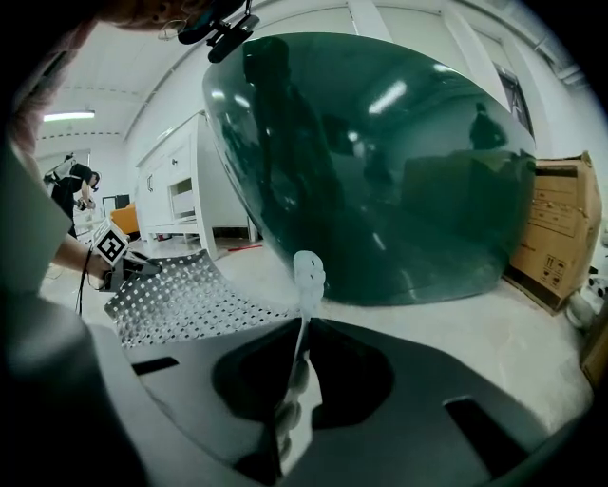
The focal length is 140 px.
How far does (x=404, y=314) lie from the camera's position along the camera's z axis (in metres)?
0.289

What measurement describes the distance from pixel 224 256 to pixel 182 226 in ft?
0.948

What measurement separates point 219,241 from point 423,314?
1.238m

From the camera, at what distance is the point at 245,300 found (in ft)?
1.155

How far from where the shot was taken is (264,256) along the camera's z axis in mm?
680

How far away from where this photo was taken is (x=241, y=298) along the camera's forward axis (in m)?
0.360

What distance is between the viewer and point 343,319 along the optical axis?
0.990 feet

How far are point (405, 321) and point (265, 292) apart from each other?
37.4 centimetres

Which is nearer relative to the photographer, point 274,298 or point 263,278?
point 274,298

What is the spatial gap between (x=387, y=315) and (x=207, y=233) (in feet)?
2.535

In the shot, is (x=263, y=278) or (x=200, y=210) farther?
(x=200, y=210)

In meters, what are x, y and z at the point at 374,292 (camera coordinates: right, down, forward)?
(0.163, 0.111, 0.309)

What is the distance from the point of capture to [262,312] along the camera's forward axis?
313 mm

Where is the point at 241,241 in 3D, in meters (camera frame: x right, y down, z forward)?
(-0.460, -0.031, 0.991)

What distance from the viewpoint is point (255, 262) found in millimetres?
613

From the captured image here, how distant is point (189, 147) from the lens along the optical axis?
50.6 centimetres

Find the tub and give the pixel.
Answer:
(380, 162)

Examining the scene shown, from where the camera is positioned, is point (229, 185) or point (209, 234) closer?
point (209, 234)
